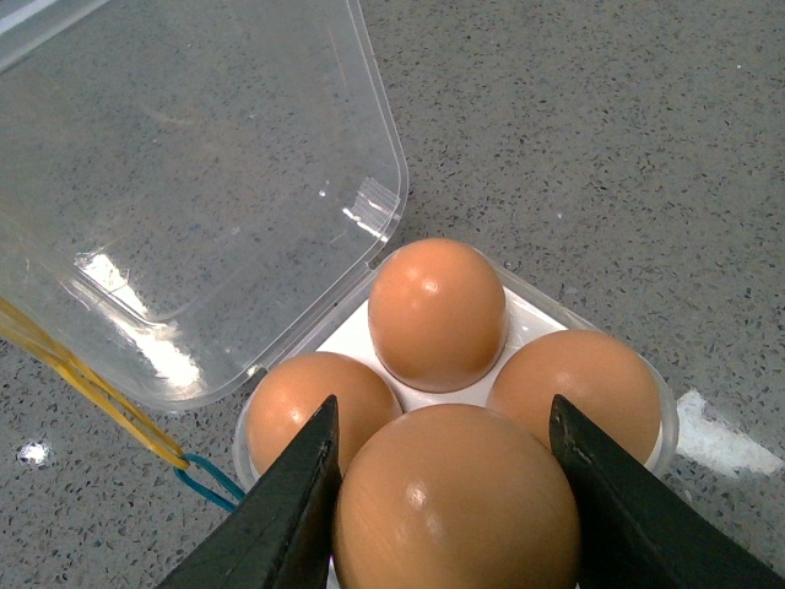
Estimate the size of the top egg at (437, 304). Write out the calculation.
True size ≈ 4.4 cm
Opposite edges: (437, 238), (437, 392)
Size in the image = 392 - 238 = 154 px
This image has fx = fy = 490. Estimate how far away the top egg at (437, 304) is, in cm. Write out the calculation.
Distance = focal length · true size / size in the image = 490 · 4.4 / 154 = 14.0 cm
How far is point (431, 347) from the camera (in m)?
0.133
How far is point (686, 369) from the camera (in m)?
0.169
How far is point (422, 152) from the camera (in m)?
0.241
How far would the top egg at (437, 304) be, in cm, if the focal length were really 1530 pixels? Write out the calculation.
Distance = focal length · true size / size in the image = 1530 · 4.4 / 154 = 43.7 cm
